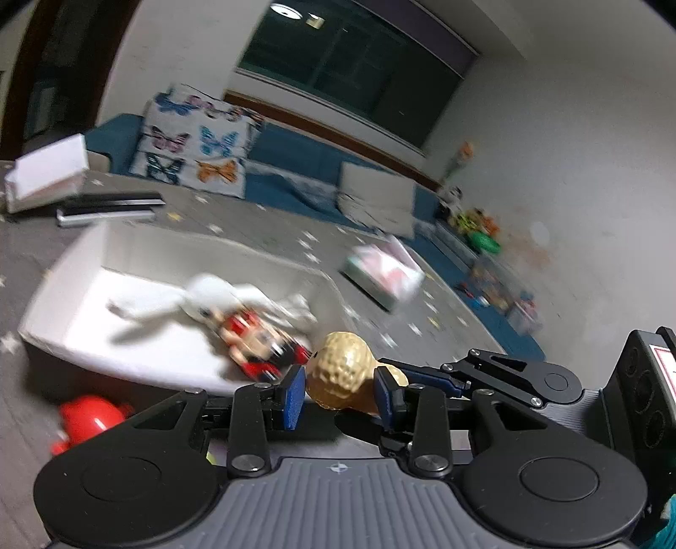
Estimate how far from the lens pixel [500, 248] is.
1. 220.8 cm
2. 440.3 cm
1. 220.8 cm
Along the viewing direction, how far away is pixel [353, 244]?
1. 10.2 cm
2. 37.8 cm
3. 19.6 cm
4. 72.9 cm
4. 72.9 cm
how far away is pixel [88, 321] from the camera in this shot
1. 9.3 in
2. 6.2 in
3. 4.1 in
1. 9.3 in
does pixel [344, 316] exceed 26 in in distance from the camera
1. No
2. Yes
1. No
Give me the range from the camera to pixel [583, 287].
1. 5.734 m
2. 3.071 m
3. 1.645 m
3. 1.645 m
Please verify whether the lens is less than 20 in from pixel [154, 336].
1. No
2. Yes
2. Yes
